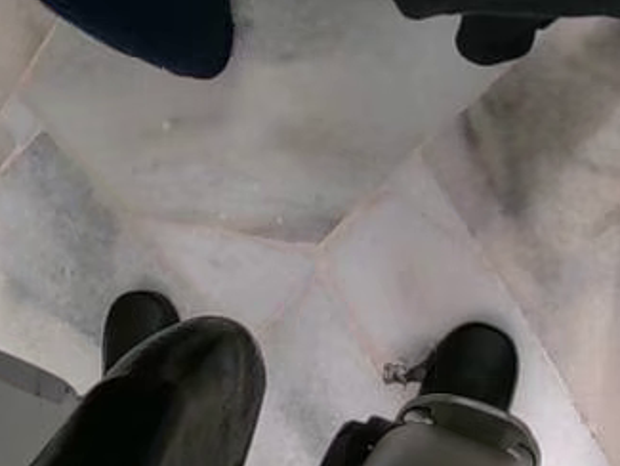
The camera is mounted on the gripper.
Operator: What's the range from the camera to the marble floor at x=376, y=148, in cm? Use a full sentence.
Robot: The marble floor at x=376, y=148 lies at roughly 61.8 centimetres from the camera.
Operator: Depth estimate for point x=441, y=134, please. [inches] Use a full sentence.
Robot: The range from the camera to point x=441, y=134 is 23.9 inches.
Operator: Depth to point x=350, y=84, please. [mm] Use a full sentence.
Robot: The range from the camera to point x=350, y=84 is 624 millimetres.
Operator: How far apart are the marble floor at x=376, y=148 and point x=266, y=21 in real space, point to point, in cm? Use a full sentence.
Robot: As the crow flies, the marble floor at x=376, y=148 to point x=266, y=21 is 13.5 centimetres.
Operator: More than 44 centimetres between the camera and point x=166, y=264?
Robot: Yes.
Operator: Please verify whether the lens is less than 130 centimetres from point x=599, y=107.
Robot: Yes.
